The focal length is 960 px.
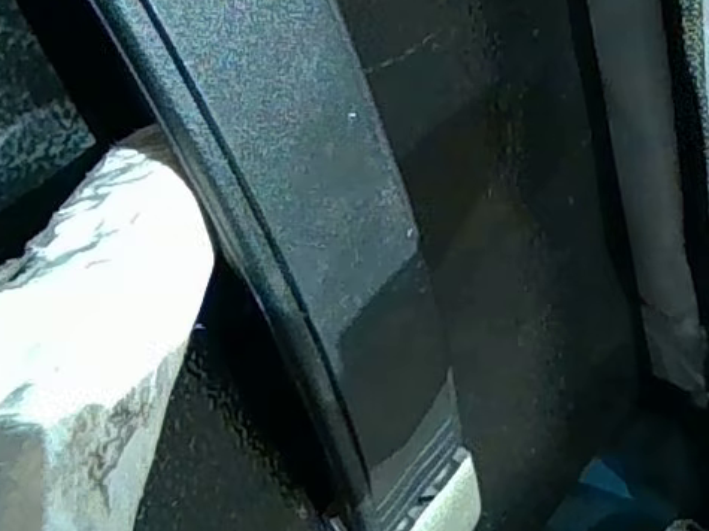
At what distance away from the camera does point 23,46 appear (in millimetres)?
110

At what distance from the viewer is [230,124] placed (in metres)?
0.112

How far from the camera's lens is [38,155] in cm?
11.6

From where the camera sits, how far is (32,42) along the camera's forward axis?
4.35 inches

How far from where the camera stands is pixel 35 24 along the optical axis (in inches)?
4.33

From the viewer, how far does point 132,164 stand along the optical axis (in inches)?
4.30

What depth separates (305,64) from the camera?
0.392 ft
